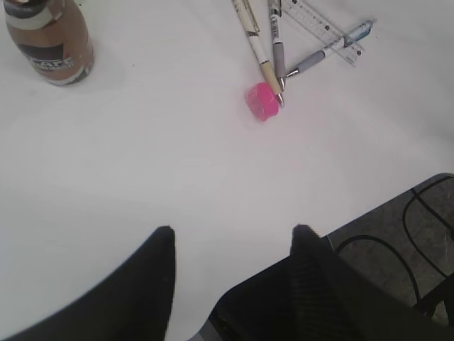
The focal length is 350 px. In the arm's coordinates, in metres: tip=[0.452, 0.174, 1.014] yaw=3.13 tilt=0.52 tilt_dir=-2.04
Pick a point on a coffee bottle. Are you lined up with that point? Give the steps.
Coffee bottle: pixel (47, 28)
Spot straight below the gripper: (171, 211)
Gap right in the picture ≈ -0.100 m
Gap up in the picture ≈ 0.136 m
Picture right, in the arm's axes = (cos(yaw), sin(yaw)) = (cos(3.13), sin(3.13)) = (-1.000, 0.012)
Picture up, in the arm's axes = (-sin(yaw), cos(yaw)) = (-0.012, -1.000)
Move = gap right * picture right + gap up * picture up = -0.100 * (-1.000, 0.012) + 0.136 * (-0.012, -1.000) = (0.098, -0.137) m
New position = tip + move = (0.452, 0.174) + (0.098, -0.137) = (0.550, 0.037) m
Length of the move = sqrt(0.098^2 + (-0.137)^2) = 0.168 m
Lined up (within 0.02 m)? 0.168 >= 0.02, so no
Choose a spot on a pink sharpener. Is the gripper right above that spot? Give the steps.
Pink sharpener: pixel (262, 102)
Spot straight below the gripper: (171, 211)
Gap right in the picture ≈ 0.089 m
Gap up in the picture ≈ 0.114 m
Picture right, in the arm's axes = (cos(yaw), sin(yaw)) = (cos(3.13), sin(3.13)) = (-1.000, 0.012)
Picture up, in the arm's axes = (-sin(yaw), cos(yaw)) = (-0.012, -1.000)
Move = gap right * picture right + gap up * picture up = 0.089 * (-1.000, 0.012) + 0.114 * (-0.012, -1.000) = (-0.090, -0.113) m
New position = tip + move = (0.452, 0.174) + (-0.090, -0.113) = (0.362, 0.061) m
Length of the move = sqrt((-0.090)^2 + (-0.113)^2) = 0.144 m
Lined up (within 0.02 m)? 0.144 >= 0.02, so no
